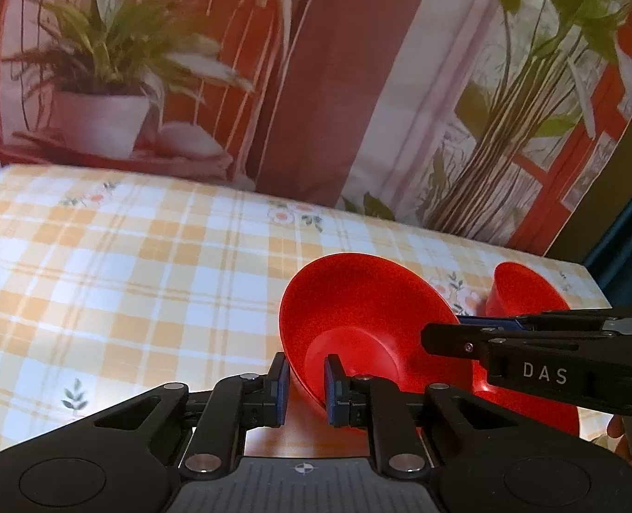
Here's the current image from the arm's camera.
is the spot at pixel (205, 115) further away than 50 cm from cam no
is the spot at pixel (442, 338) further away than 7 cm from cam yes
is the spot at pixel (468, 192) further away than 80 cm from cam no
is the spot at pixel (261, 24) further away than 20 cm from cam yes
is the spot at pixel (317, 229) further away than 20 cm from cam yes
